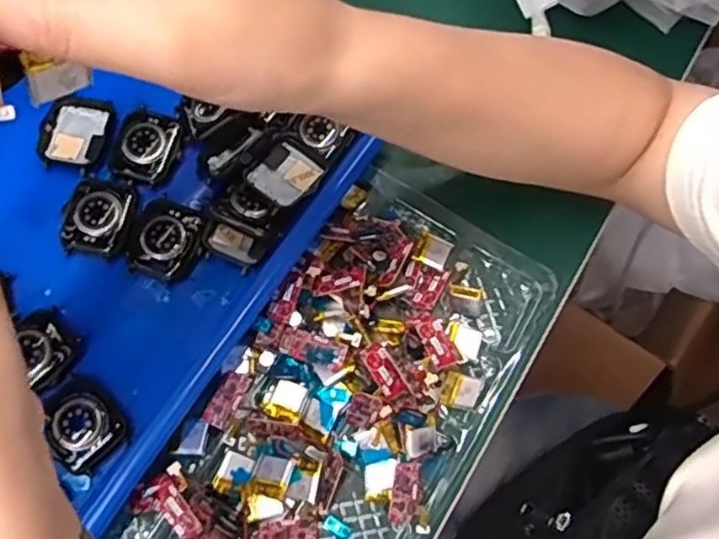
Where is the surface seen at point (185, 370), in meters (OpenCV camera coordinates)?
(-0.094, 0.054, 0.356)

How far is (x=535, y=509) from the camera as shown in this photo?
1.404ft

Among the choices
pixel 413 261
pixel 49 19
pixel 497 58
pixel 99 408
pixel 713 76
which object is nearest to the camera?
pixel 49 19

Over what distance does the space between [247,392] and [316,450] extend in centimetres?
4.8

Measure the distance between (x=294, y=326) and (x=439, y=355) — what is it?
7.9 cm

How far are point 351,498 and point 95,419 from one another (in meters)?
0.137

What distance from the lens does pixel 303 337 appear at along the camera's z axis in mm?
350

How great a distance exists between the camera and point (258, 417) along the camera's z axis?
0.340 metres

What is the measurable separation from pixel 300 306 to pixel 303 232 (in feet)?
0.175

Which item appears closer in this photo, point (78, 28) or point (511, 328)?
point (78, 28)

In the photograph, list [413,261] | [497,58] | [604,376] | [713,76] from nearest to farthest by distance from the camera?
[497,58], [413,261], [604,376], [713,76]

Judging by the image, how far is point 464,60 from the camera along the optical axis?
0.253 m

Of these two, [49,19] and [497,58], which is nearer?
[49,19]

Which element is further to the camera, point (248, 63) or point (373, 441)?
point (373, 441)

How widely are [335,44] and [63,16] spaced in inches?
3.12

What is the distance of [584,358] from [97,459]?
597 mm

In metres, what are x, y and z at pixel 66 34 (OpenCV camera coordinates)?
(-0.073, -0.059, 0.165)

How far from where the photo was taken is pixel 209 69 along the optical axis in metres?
0.183

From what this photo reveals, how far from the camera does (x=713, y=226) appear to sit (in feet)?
0.982

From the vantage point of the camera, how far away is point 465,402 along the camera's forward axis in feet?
1.164

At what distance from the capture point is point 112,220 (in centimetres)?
35.9

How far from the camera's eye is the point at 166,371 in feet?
1.154

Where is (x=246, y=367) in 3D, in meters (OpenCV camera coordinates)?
(-0.062, 0.054, 0.359)
